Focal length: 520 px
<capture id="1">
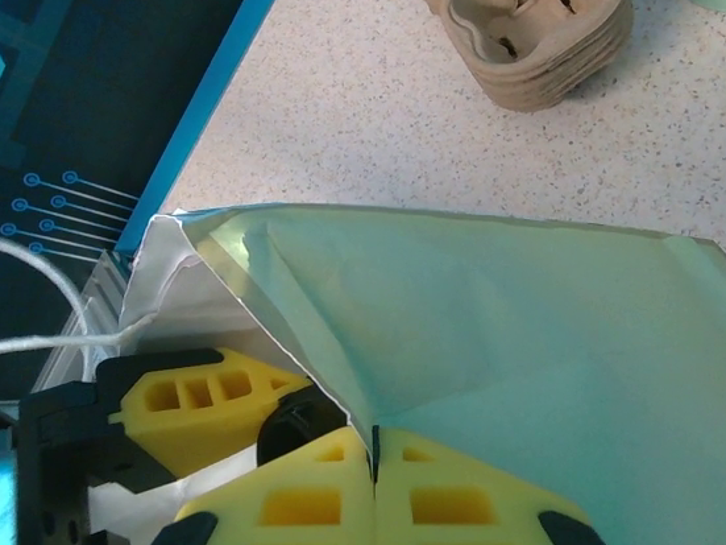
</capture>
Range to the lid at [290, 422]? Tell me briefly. Depth: 17.0 centimeters.
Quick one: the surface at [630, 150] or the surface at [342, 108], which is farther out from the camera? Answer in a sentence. It would be the surface at [342, 108].
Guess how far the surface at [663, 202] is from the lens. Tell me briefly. Depth: 33.7 centimeters.
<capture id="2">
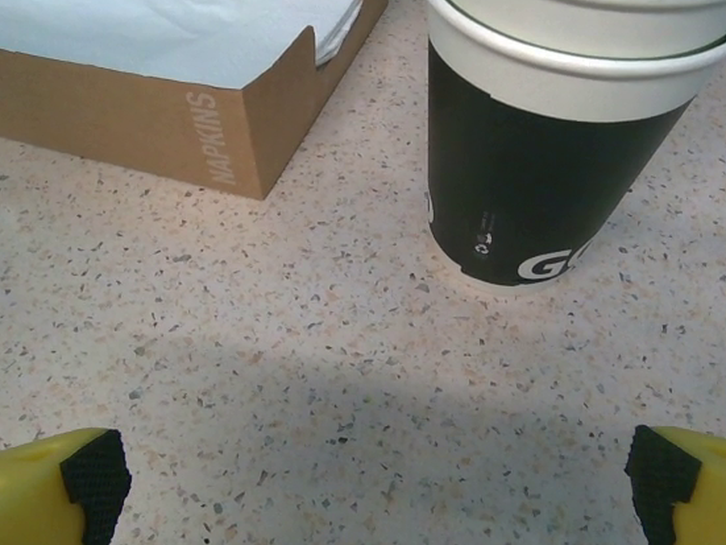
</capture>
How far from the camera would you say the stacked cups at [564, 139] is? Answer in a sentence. I'd say 13.5 centimeters.
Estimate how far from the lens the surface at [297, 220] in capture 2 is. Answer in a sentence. It's 23.1 centimeters away.
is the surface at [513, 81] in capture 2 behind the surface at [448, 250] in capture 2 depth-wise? No.
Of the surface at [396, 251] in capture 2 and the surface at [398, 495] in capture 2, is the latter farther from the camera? No.
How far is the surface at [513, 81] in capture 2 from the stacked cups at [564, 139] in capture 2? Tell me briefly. Looks like 2.2 centimeters.
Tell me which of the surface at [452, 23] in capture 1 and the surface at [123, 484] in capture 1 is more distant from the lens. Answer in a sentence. The surface at [452, 23] in capture 1 lies farther out.
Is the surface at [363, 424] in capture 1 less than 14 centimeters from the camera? Yes.
